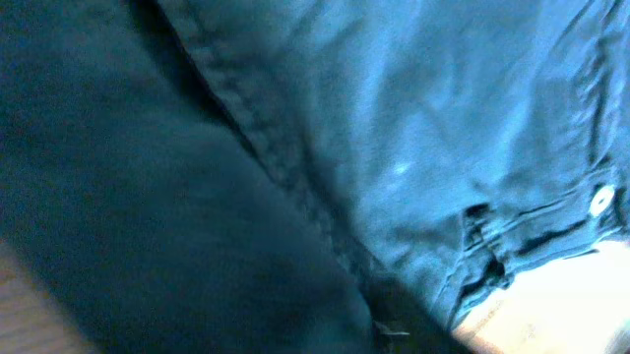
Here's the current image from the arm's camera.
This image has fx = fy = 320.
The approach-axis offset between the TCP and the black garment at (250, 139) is 1.7 cm.
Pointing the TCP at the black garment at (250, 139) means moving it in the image up.
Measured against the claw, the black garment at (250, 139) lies left.
